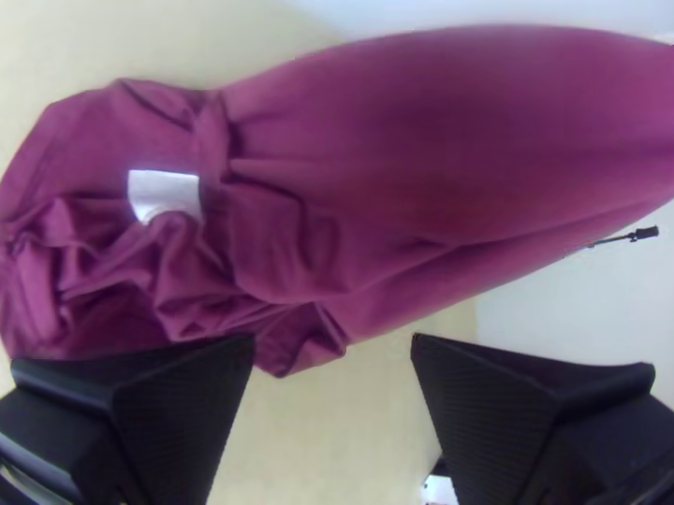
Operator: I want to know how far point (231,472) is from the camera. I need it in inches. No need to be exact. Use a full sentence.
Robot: Looking through the camera, point (231,472) is about 7 in away.
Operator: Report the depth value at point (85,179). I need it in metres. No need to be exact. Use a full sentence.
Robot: The camera is separated from point (85,179) by 0.12 m.
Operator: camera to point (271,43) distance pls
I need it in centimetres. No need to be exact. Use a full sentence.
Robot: The range from the camera to point (271,43) is 28 cm.
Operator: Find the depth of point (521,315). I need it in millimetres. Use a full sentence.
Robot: The estimated depth of point (521,315) from the camera is 1192 mm.
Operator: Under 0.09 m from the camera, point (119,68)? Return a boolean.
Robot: false
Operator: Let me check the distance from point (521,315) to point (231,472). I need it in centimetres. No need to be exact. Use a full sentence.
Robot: Measured in 3D, the distance from point (521,315) to point (231,472) is 134 cm.
